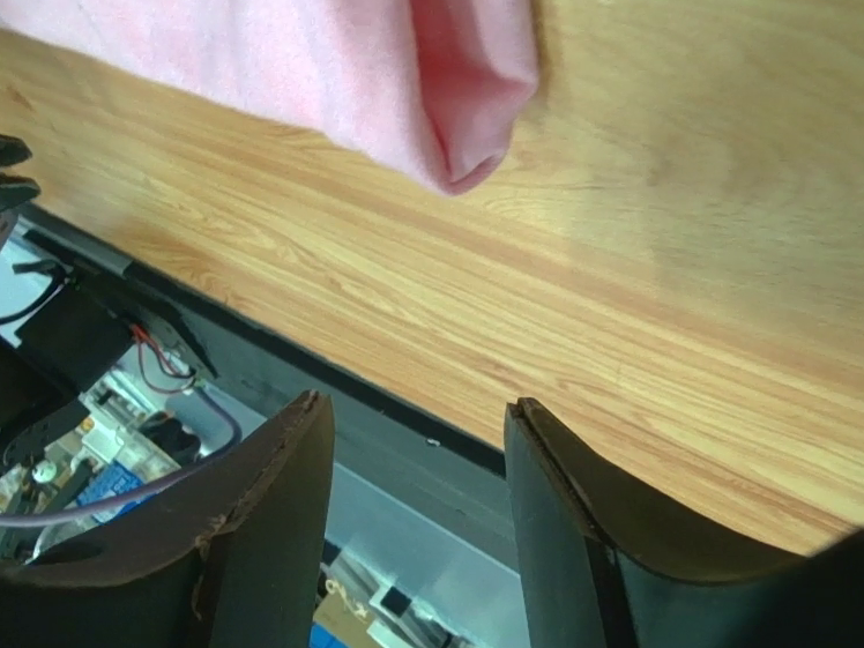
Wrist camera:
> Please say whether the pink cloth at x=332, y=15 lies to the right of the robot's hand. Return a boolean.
False
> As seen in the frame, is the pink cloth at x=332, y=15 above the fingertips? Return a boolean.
True
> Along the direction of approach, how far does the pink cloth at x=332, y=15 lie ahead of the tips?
2.8 cm
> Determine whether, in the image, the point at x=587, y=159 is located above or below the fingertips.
Above
